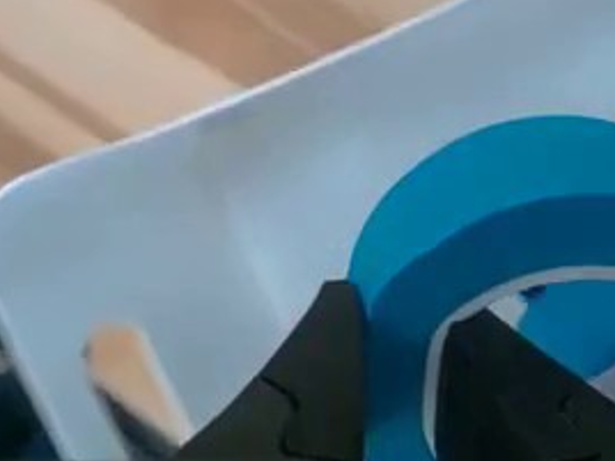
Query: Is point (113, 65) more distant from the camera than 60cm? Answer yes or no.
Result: No
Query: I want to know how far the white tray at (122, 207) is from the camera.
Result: 19.9cm
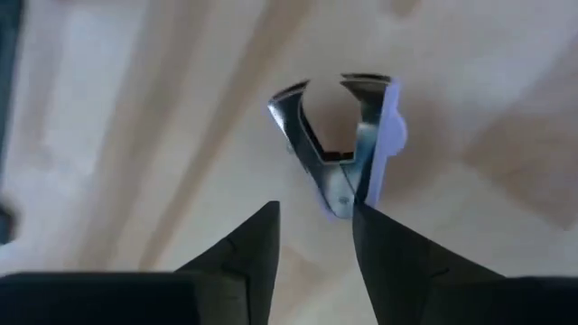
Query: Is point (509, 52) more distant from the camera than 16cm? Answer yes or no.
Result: No
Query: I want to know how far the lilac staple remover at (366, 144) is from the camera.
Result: 10.2cm
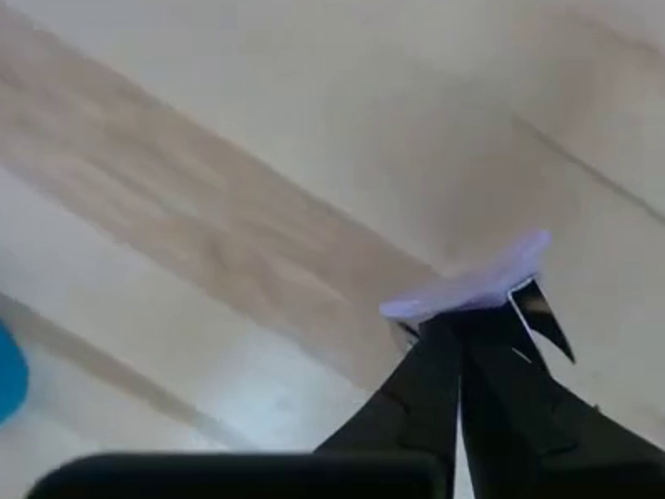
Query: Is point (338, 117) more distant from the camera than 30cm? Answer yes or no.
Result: No
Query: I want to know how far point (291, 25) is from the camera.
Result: 12.7cm
